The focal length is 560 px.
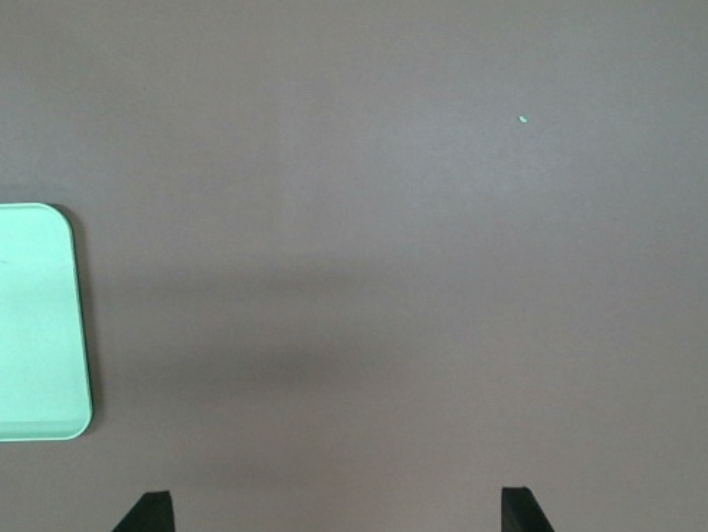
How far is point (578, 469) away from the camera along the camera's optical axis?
61.5 centimetres

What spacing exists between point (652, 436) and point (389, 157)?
430 millimetres

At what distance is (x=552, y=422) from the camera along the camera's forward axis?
2.002 ft

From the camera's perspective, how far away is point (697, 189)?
0.572 metres

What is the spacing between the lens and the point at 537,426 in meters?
0.612

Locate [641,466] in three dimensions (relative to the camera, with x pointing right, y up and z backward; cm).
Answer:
(33.0, -23.0, -61.1)

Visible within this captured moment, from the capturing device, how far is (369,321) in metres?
0.608

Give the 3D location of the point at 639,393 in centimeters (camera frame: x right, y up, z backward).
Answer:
(32.0, -14.2, -60.1)

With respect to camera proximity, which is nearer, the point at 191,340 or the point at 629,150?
the point at 629,150

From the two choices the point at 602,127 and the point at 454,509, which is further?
the point at 454,509

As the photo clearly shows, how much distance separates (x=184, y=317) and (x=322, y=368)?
0.533ft

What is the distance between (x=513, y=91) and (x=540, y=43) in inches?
2.08

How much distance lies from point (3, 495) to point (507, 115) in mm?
721

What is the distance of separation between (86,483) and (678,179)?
0.746 metres

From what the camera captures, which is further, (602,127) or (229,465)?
(229,465)

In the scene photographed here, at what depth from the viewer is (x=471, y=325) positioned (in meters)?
0.602

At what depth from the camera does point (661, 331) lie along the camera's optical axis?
59.1 cm

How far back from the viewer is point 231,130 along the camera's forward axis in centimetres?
59.1

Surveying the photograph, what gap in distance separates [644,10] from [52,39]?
601 mm

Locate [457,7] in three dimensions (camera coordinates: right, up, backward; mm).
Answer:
(104, 258, -565)

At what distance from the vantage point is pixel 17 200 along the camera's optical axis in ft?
2.007
